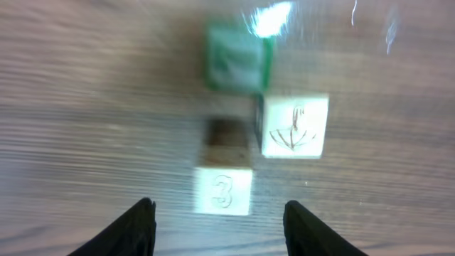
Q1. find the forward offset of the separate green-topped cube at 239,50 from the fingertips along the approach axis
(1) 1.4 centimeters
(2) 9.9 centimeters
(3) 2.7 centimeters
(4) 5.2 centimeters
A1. 4

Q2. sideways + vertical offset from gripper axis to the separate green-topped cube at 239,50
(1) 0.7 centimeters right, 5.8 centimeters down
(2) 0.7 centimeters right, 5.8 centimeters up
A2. 2

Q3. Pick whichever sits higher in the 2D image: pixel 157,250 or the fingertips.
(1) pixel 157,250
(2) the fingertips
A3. 2

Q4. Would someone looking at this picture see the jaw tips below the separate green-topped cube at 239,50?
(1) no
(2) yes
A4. 2

